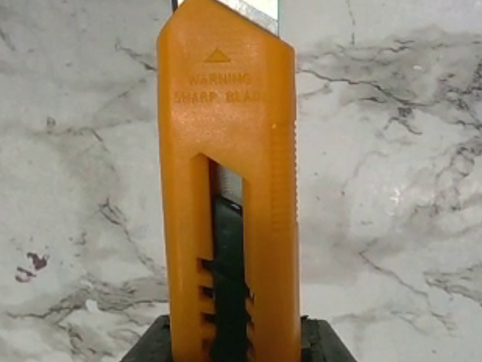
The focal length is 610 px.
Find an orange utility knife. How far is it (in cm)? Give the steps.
Position in the image: (228, 72)
Edge pixels: (168, 249), (297, 246)
Span in the image = √((297 - 168)² + (249 - 246)²) = 129 px
Actual span ≈ 2.2 cm
Depth = focal length × actual span / span in the image = 610 × 2.2 / 129 = 10.4 cm
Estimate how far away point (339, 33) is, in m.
0.245
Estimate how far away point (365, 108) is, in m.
0.256
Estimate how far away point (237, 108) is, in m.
0.097
